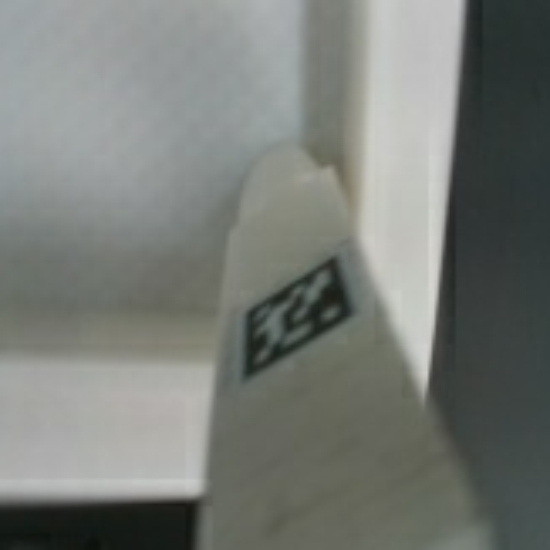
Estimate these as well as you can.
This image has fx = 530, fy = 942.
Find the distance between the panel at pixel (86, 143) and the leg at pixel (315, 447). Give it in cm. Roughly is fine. 12
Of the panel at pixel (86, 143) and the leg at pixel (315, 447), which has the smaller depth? leg
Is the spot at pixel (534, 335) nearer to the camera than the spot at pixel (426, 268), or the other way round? spot at pixel (426, 268)
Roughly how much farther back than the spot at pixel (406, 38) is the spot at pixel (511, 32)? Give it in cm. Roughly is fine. 3
